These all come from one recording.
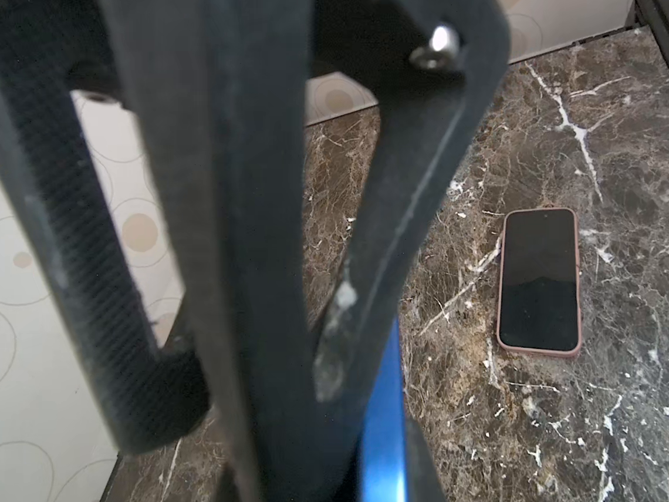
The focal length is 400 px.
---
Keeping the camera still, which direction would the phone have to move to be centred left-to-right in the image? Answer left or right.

left

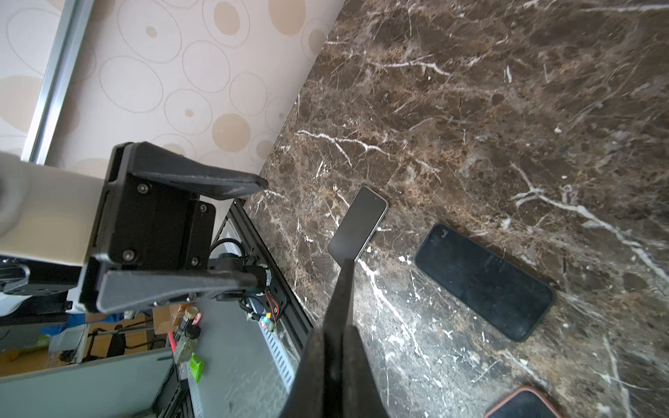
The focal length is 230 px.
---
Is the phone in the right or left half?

right

